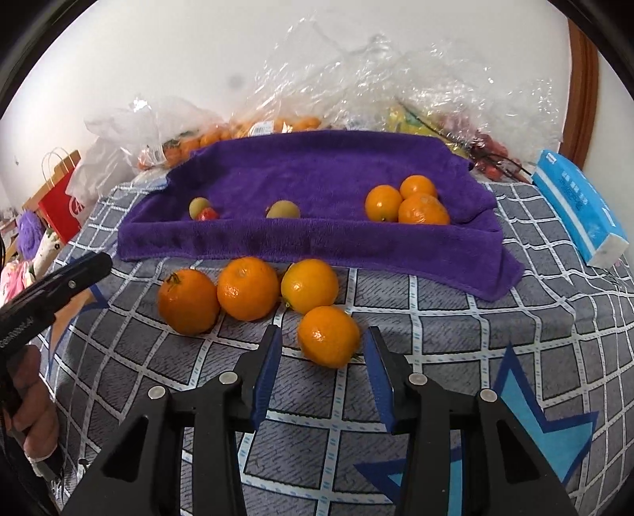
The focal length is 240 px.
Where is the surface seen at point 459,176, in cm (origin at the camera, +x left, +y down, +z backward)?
(-13.7, -9.3, -20.3)

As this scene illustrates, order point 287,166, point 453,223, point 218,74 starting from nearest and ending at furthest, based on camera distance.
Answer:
point 453,223
point 287,166
point 218,74

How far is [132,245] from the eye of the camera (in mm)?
191

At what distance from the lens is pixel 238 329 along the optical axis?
0.484ft

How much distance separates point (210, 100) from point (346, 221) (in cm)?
47.8

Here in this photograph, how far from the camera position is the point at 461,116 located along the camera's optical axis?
251 millimetres

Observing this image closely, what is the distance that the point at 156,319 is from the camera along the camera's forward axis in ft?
0.501

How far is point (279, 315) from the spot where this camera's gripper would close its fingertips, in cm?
3.6

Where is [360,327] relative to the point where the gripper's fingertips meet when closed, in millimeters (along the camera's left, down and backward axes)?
(-22, -3, -10)

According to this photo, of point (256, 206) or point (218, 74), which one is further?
point (218, 74)

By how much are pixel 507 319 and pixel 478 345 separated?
0.100 feet

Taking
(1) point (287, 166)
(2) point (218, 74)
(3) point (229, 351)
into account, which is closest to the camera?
(3) point (229, 351)

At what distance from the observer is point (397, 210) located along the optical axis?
7.12 inches

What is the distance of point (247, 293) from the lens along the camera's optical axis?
13.9cm

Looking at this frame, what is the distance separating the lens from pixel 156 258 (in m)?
0.198

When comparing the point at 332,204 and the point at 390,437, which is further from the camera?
the point at 332,204

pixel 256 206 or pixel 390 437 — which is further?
pixel 256 206

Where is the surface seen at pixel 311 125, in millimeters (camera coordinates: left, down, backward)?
(17, -231, -343)

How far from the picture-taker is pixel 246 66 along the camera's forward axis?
33.2 centimetres

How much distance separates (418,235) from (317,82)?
34.0 centimetres

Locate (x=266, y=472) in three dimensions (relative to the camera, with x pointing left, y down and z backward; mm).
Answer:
(27, 97, -85)

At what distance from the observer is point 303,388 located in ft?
0.395

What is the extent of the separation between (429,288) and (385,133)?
225 mm

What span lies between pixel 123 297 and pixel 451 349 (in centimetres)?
25.9

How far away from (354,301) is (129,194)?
39.4 cm

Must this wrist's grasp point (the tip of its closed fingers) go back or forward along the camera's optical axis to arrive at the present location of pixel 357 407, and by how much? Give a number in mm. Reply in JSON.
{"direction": "back", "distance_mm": 18}

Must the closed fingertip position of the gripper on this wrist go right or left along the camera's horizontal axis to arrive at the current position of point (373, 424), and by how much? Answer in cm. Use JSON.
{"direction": "right", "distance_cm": 2.5}
